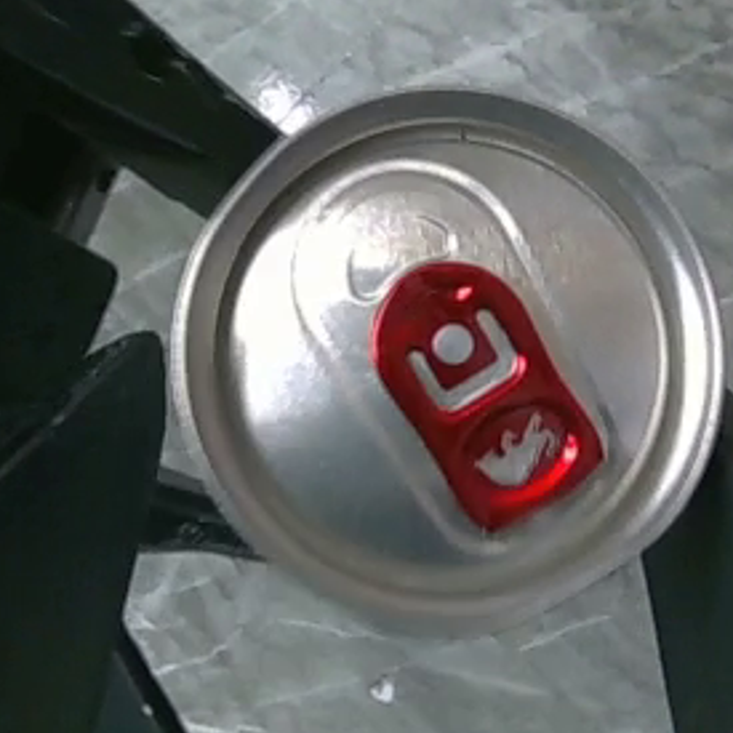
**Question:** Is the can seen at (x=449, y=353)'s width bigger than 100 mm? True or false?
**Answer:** false

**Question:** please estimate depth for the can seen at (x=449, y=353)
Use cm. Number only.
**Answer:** 11.3

